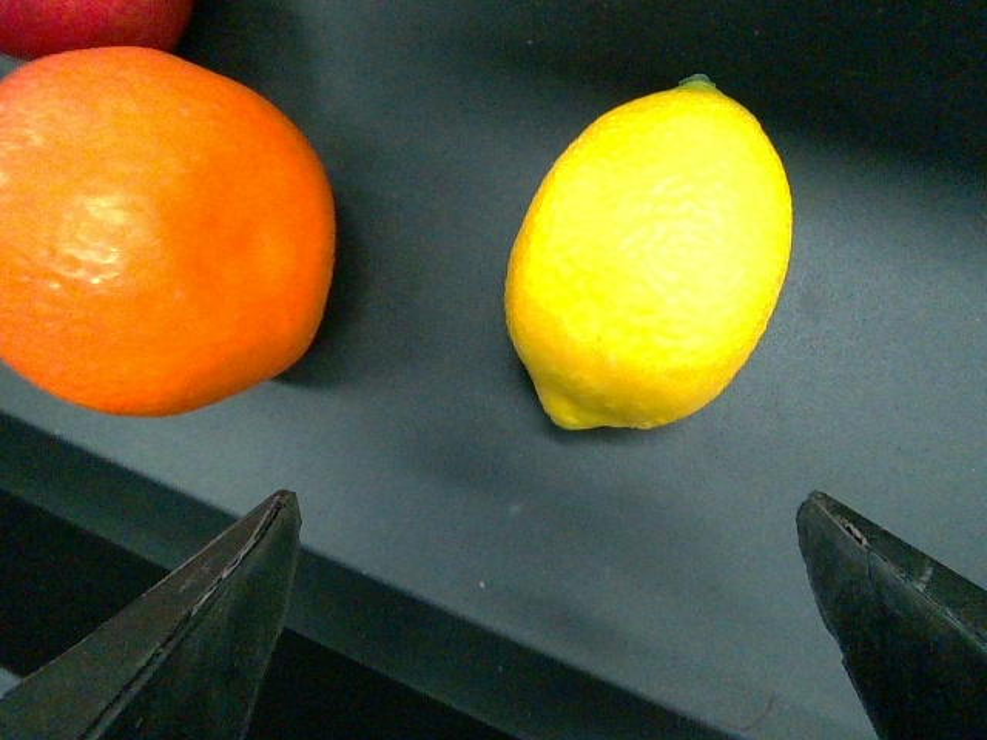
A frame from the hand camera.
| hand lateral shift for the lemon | 1.0 in to the right |
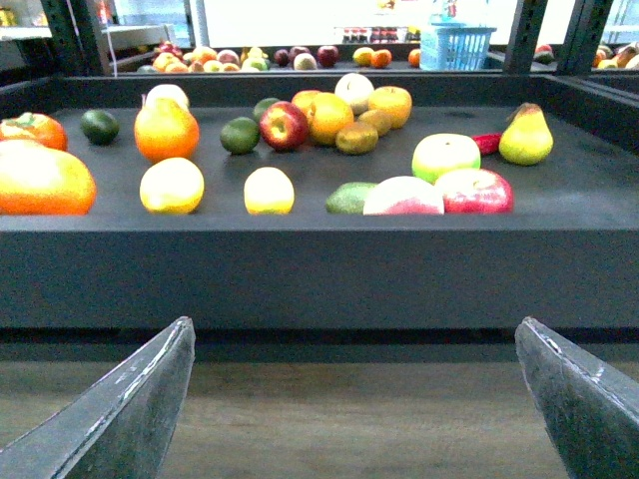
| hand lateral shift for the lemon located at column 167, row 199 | 7.1 in to the left |
